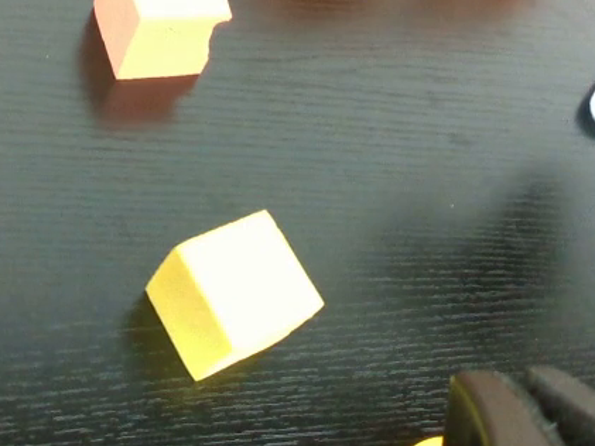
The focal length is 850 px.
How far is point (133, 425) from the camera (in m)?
0.267
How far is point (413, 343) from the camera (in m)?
0.313
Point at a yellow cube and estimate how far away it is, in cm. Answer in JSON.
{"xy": [232, 291], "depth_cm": 25.7}
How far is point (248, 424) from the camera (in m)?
0.279
